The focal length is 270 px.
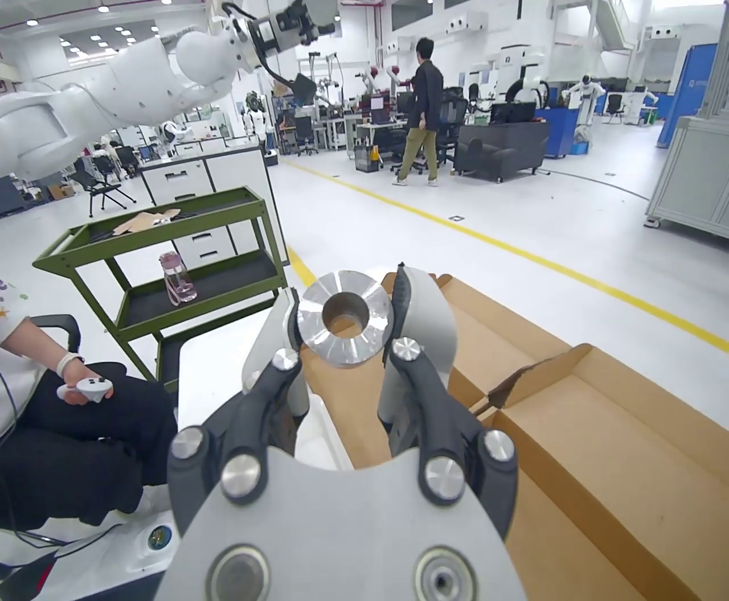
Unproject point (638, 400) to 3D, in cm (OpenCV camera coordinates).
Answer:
(43.3, 17.4, 37.1)

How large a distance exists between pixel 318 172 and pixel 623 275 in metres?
4.31

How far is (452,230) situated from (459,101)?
2.58 meters

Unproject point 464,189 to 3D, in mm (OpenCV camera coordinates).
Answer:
(1268, -1121, 3088)

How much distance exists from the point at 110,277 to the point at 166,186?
4.334ft

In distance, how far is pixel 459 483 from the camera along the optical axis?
5.4 centimetres

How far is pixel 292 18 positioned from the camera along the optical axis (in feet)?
1.37

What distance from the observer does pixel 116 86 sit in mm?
402

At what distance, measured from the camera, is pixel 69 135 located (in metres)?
0.41

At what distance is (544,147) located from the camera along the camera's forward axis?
10.113ft

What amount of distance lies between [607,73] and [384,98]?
154.77 inches

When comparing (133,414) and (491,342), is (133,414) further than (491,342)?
Yes

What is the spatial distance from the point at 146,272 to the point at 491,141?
3.72 metres

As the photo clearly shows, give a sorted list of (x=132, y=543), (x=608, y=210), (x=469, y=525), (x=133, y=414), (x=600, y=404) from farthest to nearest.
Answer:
(x=608, y=210), (x=133, y=414), (x=132, y=543), (x=600, y=404), (x=469, y=525)

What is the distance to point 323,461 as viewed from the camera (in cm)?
40.0

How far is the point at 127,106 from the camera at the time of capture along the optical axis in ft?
1.38

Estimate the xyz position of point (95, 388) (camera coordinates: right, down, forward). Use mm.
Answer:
(-569, 226, 565)

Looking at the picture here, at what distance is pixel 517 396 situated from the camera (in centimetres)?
36.5

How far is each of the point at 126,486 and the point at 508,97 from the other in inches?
161.87

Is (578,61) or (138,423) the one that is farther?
(578,61)

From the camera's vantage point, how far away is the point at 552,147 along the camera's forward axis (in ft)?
11.68

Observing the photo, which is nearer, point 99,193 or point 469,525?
point 469,525

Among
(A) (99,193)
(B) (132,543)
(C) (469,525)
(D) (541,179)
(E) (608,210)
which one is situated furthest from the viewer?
(A) (99,193)
